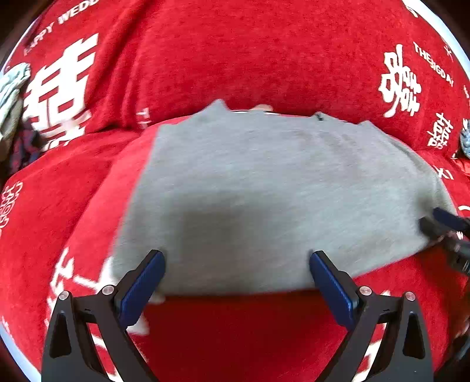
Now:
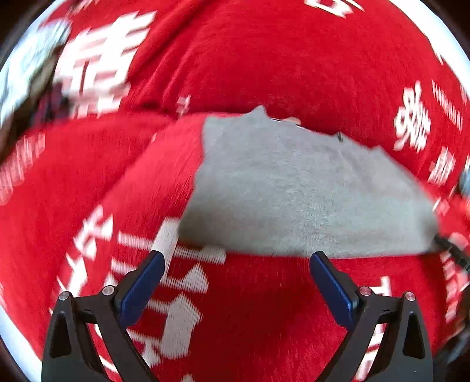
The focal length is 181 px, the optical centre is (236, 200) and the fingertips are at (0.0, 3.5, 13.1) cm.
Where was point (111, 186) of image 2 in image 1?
[77, 220]
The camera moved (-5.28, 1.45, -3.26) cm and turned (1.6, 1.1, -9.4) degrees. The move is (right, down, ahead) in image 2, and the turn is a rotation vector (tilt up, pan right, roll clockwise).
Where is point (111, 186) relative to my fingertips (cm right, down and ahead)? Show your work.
In image 1: (77, 220)
Lens distortion: too large to triangulate
Estimated depth ≈ 19.8 cm
Right of the camera ≈ -16.6 cm
Down from the camera ≈ -1.8 cm
From the fingertips = (right, down, depth) - fingertips = (-16.6, -1.8, 19.8) - (0.0, 3.5, 13.1) = (-16.6, -5.3, 6.7) cm
If I closed now, would that point be between the fingertips? no
